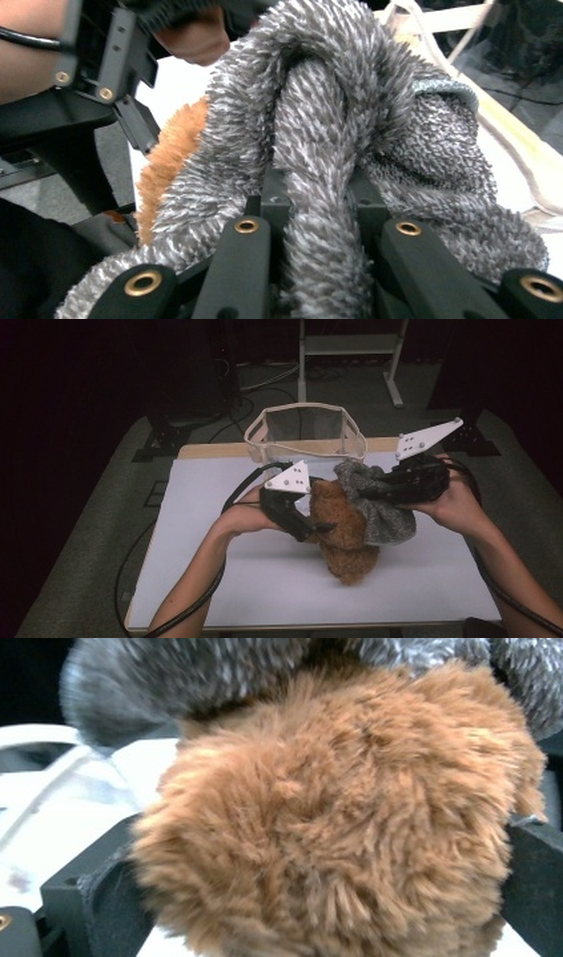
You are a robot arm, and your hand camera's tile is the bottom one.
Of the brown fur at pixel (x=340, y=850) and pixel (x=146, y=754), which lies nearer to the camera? The closer one is the brown fur at pixel (x=340, y=850).
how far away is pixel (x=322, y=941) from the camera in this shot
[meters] The depth is 0.075 meters.
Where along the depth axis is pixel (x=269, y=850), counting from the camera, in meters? Maybe 0.075 meters.
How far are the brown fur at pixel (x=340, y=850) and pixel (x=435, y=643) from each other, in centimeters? Straight line: 5.6 centimeters.
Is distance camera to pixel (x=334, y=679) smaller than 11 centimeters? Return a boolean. True
